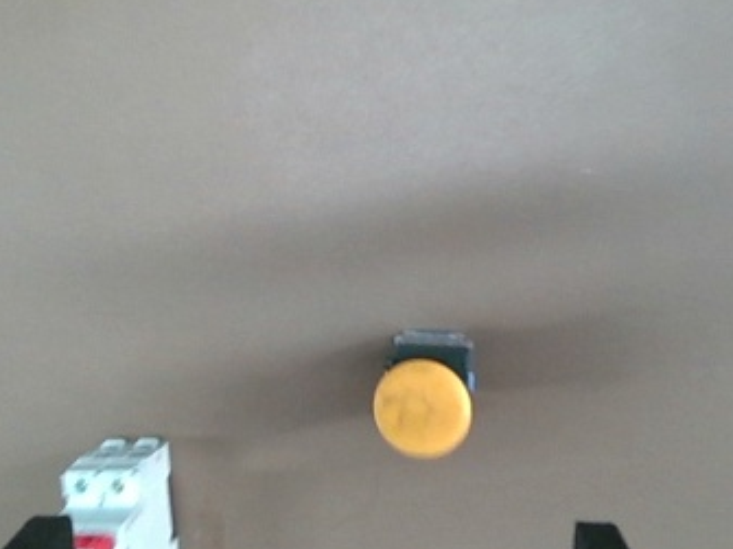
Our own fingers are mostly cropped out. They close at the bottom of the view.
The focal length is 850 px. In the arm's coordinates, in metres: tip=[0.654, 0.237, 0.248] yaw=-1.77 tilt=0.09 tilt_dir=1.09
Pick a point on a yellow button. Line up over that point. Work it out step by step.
Yellow button: pixel (419, 401)
Going straight down, the gripper lands at: (406, 311)
Gap right in the image ≈ 0.010 m
Gap up in the image ≈ -0.023 m
Image right, in the arm's axes = (cos(yaw), sin(yaw)) = (cos(-1.77), sin(-1.77)) = (-0.198, -0.980)
Image up, in the arm's axes = (-sin(yaw), cos(yaw)) = (0.980, -0.198)
Move = gap right · image right + gap up · image up = 0.010 · (-0.198, -0.980) + (-0.023) · (0.980, -0.198) = (-0.025, -0.005) m
New position = tip + move = (0.654, 0.237) + (-0.025, -0.005) = (0.629, 0.232) m
Distance to move = √((-0.025)² + (-0.005)²) = 0.025 m
Lined up to begin with (within 0.02 m)? 0.025 ≥ 0.02, so no
